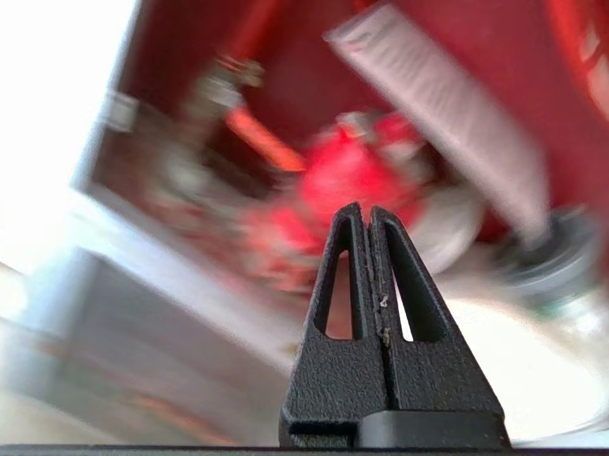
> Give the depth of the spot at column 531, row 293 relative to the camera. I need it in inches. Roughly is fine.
It's 16 inches away.
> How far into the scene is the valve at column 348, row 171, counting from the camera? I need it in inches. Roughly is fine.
It's roughly 13 inches from the lens.
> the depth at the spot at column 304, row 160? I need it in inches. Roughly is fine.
Maybe 14 inches.
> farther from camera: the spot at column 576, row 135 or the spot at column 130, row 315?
The spot at column 130, row 315.
